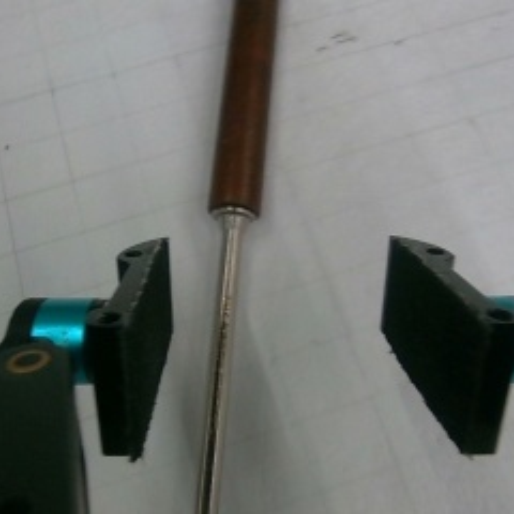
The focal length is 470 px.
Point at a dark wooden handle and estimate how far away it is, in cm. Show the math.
Pixel: (236, 191)
Edges: (223, 103), (268, 108)
Size in pixels = sqrt((268 - 223)^2 + (108 - 103)^2) = 45 px
True size ≈ 1.5 cm
Distance from the camera = focal length * true size / size in pixels = 470 * 1.5 / 45 = 15.7 cm
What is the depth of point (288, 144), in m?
0.164
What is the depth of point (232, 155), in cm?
14.7
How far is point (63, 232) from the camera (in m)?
0.156
